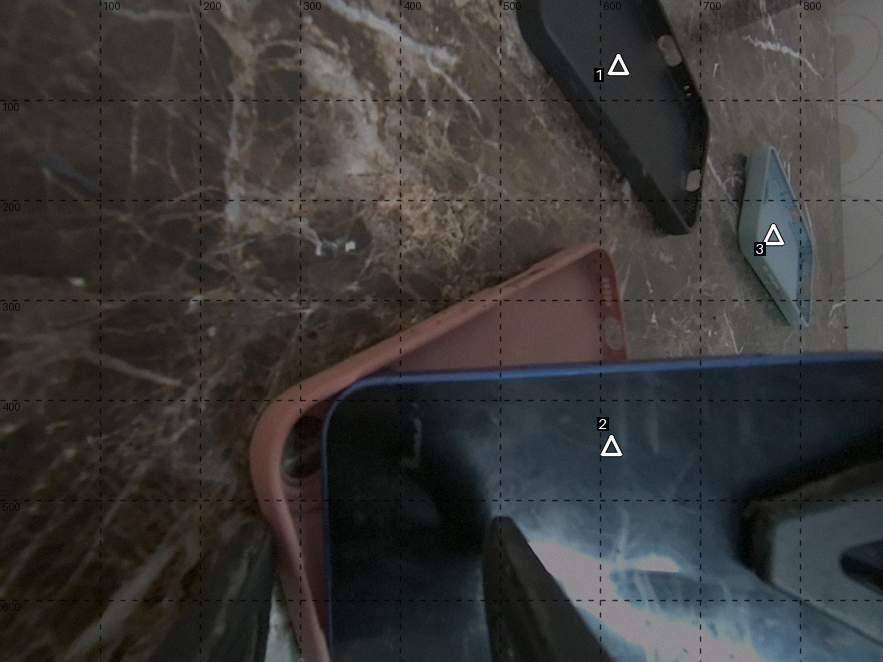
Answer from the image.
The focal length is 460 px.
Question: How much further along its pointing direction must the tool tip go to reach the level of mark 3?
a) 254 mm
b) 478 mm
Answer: a)

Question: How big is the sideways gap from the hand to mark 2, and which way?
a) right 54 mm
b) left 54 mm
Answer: a)

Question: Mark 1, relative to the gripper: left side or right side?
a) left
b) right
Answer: b)

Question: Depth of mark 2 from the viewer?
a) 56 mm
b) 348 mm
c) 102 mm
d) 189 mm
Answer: c)

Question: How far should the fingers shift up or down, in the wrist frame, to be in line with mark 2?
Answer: Up 12 mm

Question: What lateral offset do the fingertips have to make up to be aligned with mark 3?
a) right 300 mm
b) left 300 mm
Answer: a)

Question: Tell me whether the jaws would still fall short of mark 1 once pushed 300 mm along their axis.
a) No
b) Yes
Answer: a)

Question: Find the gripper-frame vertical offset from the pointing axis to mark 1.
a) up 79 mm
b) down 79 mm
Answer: a)

